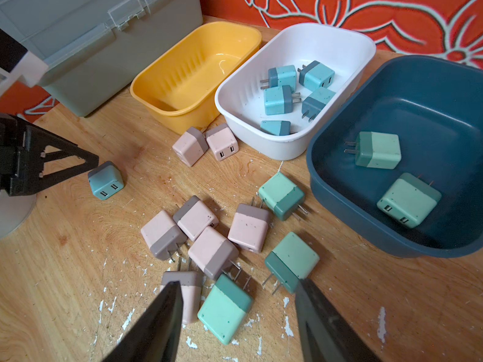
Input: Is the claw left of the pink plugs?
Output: No
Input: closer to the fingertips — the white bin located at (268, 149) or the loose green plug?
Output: The loose green plug
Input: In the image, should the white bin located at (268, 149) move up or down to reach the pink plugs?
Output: Down
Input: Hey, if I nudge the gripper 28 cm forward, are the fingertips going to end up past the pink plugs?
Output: Yes
